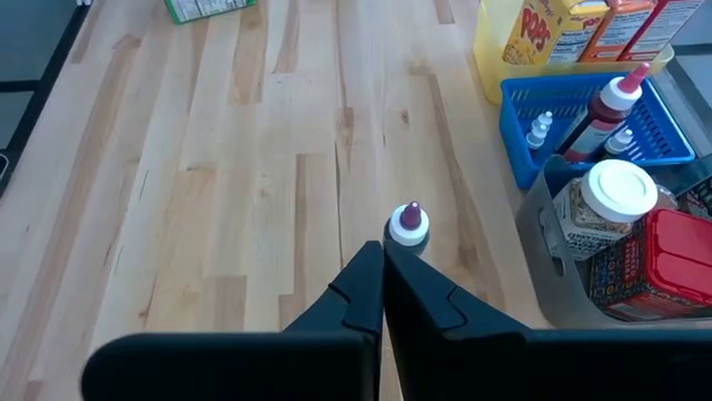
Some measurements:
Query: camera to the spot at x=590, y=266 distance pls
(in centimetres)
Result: 32.7
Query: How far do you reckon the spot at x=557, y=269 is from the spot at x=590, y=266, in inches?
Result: 2.7
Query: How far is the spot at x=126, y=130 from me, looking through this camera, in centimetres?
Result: 42.7
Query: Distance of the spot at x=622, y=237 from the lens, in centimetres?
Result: 29.7
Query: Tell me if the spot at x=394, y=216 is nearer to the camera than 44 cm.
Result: yes
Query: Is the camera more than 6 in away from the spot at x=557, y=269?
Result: yes
